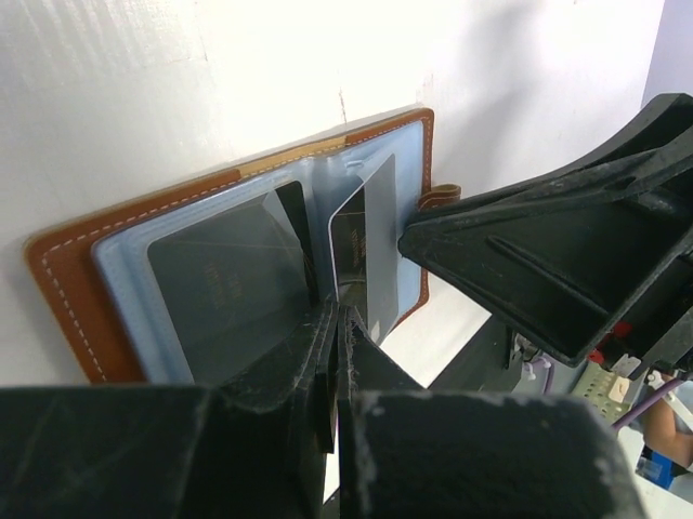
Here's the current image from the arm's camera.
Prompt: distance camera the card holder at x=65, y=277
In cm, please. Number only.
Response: 10

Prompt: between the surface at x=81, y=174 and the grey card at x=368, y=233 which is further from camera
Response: grey card at x=368, y=233

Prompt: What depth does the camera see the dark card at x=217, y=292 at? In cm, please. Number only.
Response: 13

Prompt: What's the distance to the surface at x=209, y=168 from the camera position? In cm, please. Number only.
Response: 12

